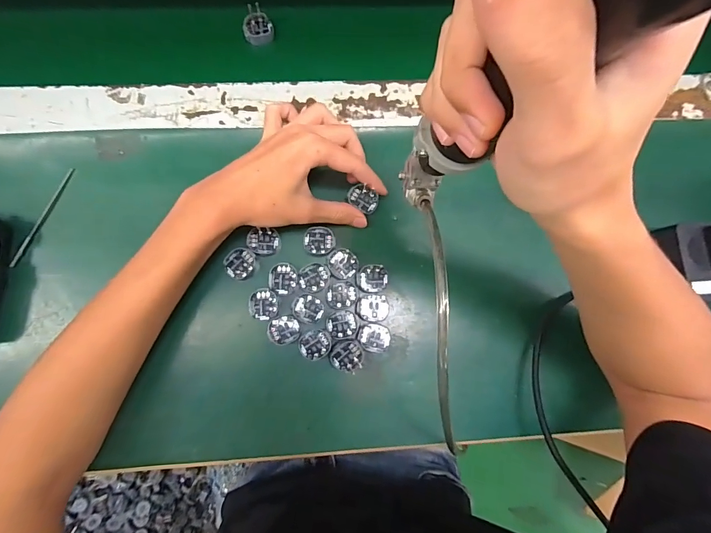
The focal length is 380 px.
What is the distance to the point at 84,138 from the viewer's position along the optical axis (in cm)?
33.2

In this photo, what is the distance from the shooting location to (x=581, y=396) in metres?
0.35

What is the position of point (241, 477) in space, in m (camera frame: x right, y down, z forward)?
(-0.148, 0.275, 0.493)

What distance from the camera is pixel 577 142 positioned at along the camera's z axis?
4.10 inches

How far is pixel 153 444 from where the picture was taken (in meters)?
0.31

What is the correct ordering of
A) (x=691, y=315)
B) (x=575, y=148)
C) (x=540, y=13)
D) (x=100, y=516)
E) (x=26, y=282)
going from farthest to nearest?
(x=100, y=516) > (x=26, y=282) > (x=691, y=315) > (x=575, y=148) > (x=540, y=13)

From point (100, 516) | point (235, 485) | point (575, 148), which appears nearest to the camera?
point (575, 148)

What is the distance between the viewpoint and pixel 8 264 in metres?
0.32

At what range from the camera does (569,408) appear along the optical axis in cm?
34.6

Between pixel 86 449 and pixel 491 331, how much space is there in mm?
343

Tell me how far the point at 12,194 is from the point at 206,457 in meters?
0.29

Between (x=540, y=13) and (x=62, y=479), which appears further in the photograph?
(x=62, y=479)

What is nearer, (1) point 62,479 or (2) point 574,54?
(2) point 574,54

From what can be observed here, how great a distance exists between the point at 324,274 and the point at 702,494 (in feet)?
0.91

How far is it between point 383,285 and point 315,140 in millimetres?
136

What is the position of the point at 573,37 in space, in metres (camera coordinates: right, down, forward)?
(0.046, -0.049, 0.082)

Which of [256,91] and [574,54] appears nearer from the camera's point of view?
[574,54]

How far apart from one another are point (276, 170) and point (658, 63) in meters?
0.23

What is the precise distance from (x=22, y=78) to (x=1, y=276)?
18.67 inches

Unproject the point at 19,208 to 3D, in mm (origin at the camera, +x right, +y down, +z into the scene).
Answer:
(-304, -52, 335)

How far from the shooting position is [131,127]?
346mm

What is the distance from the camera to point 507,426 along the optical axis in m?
0.34

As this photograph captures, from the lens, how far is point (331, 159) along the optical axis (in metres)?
0.31
